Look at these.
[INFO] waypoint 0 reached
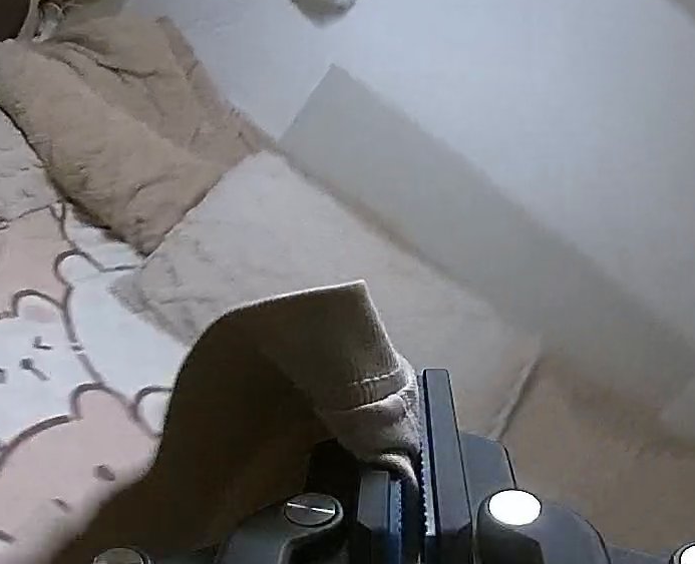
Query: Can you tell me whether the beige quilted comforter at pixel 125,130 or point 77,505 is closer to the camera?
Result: Point 77,505
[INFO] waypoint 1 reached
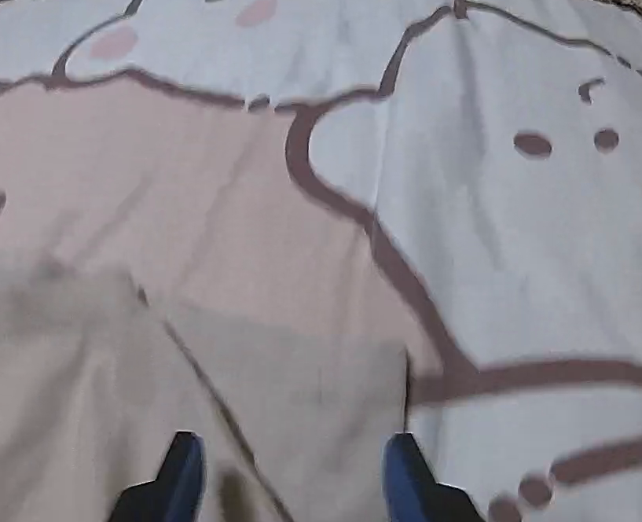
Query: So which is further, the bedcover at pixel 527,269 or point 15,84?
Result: Point 15,84
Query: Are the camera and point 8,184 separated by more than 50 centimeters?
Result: No
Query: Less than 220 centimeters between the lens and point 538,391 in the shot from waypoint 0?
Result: Yes
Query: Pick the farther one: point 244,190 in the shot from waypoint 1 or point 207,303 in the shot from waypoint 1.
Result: Point 244,190 in the shot from waypoint 1
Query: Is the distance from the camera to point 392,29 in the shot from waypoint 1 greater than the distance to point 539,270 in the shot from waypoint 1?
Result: Yes
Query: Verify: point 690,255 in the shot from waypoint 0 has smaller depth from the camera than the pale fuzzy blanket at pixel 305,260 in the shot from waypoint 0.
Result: No
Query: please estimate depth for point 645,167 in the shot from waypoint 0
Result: 126.2 centimeters
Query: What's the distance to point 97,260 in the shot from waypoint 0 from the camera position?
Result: 99.9 centimeters
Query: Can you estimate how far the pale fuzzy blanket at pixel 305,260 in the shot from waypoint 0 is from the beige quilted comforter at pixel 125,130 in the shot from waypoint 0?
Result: 39.8 centimeters
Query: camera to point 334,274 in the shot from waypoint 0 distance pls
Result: 107.6 centimeters
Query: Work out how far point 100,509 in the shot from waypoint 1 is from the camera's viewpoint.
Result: 14.7 centimeters
